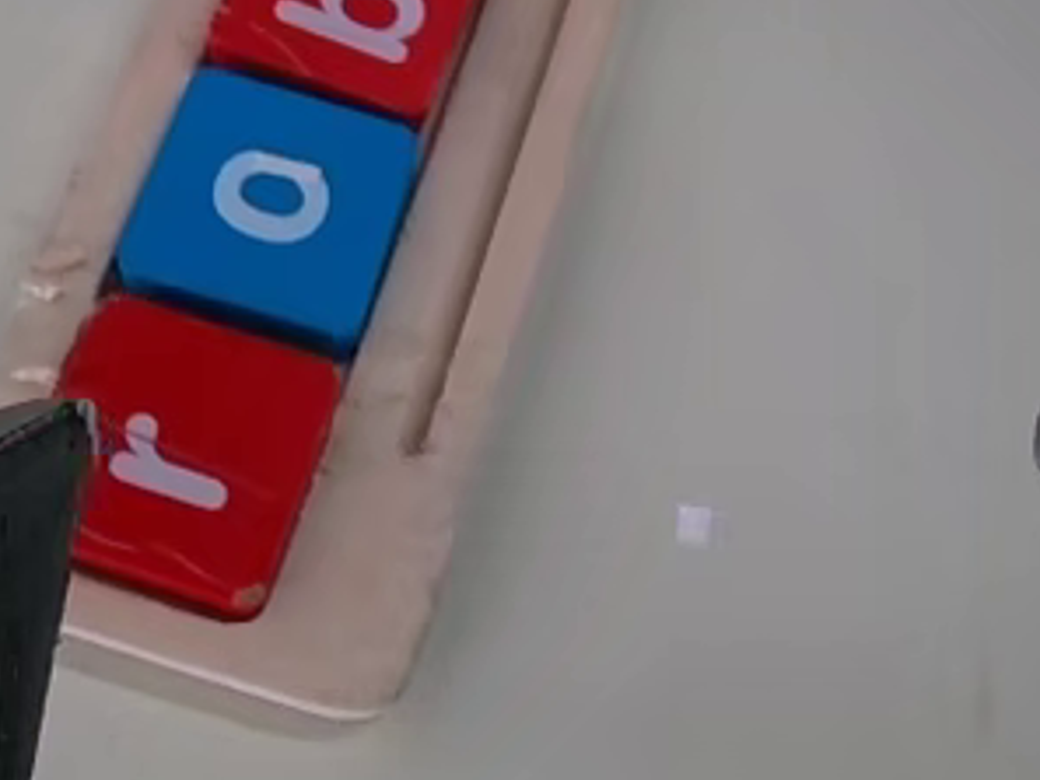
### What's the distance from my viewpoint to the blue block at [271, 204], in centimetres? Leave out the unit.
17.3

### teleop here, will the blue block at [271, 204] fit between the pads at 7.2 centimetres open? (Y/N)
Y

